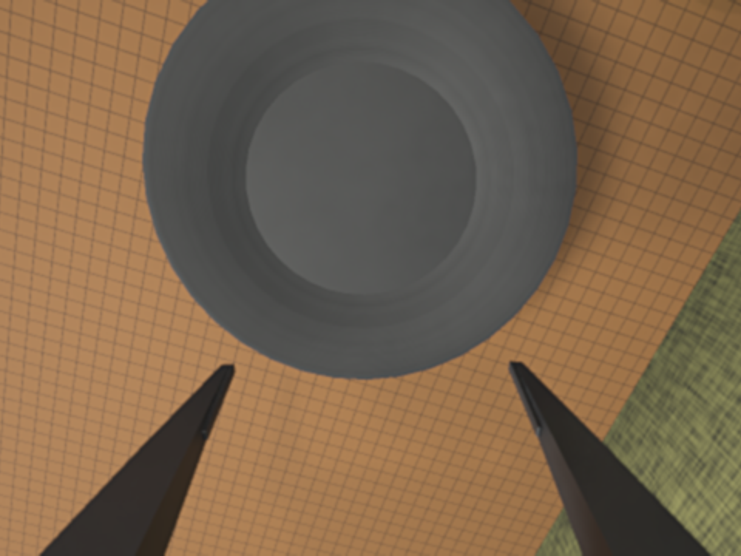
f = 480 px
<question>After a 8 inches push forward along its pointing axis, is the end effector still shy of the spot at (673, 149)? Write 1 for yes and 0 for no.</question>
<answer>0</answer>
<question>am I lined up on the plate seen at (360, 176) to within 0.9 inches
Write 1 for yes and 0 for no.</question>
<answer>0</answer>
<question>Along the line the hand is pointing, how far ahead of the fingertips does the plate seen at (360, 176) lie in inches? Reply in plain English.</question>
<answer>Measured along the approach axis, the fingertips are short of the plate seen at (360, 176) by 3.3 inches.</answer>
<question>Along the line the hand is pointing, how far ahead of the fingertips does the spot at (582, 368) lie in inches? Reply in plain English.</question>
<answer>Along where the gripper points, the separation between its tips and the spot at (582, 368) is 2.9 inches.</answer>
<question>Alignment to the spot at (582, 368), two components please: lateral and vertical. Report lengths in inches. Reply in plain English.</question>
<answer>Getting the TCP in line with the spot at (582, 368) takes 4.8 inches to the right and 2.3 inches down.</answer>
